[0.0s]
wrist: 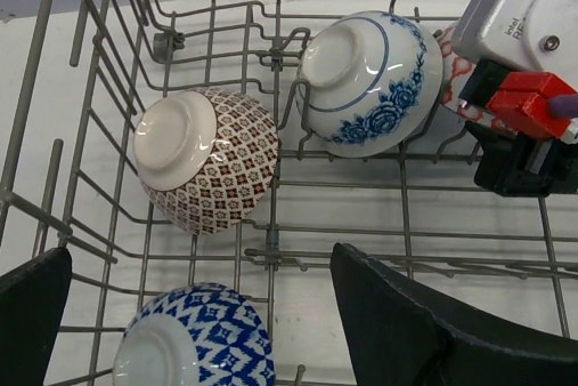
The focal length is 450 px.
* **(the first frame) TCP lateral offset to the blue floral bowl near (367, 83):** 10.6 centimeters right
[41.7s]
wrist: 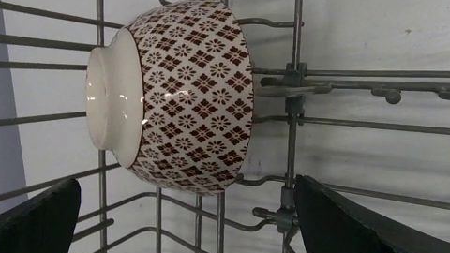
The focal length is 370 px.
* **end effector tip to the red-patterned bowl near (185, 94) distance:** 4.0 centimeters
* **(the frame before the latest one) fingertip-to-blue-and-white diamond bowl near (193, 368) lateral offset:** 1.0 centimeters left
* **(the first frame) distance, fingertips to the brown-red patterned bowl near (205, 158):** 11.3 centimeters
